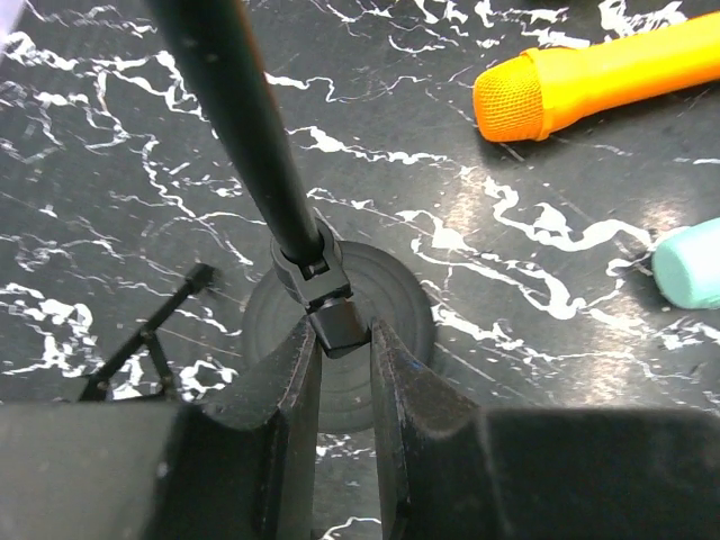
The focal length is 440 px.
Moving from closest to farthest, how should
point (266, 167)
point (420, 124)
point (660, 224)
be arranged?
1. point (266, 167)
2. point (660, 224)
3. point (420, 124)

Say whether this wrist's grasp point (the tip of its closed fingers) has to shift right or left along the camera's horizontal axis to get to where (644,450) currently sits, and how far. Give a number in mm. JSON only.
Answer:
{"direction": "right", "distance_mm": 23}

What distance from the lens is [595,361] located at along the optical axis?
0.246 m

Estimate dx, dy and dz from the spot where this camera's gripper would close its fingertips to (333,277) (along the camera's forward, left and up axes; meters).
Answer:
(-0.024, 0.003, 0.017)

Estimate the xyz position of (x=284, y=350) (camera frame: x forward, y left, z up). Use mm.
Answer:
(109, 17, -19)

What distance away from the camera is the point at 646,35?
0.769 feet

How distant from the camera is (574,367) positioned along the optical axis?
248mm

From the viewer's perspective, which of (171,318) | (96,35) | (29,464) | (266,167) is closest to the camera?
(29,464)

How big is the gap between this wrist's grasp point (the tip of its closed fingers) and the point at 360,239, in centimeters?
14.9

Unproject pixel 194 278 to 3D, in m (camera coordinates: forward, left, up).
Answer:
(0.299, 0.107, -0.003)

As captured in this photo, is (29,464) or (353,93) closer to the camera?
(29,464)

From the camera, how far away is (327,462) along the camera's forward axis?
10.86 inches

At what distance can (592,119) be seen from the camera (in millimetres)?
265

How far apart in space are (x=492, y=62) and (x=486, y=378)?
0.664 ft

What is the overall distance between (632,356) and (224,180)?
28.7cm

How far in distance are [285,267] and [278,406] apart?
0.056 m

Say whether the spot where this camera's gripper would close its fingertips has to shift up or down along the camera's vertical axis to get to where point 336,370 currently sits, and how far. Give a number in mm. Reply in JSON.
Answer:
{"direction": "down", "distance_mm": 43}

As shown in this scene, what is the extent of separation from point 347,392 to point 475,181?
0.155 m

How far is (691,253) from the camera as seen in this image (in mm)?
208

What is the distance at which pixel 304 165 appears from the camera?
0.310m

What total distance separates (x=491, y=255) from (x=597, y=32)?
156 millimetres

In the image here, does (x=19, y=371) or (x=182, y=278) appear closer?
(x=182, y=278)

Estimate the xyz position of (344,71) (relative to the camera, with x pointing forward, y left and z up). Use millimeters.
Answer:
(313, 5, 144)

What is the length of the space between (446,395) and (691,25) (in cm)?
26.6

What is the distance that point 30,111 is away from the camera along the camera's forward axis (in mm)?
388

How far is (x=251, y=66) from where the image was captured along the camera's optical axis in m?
0.063
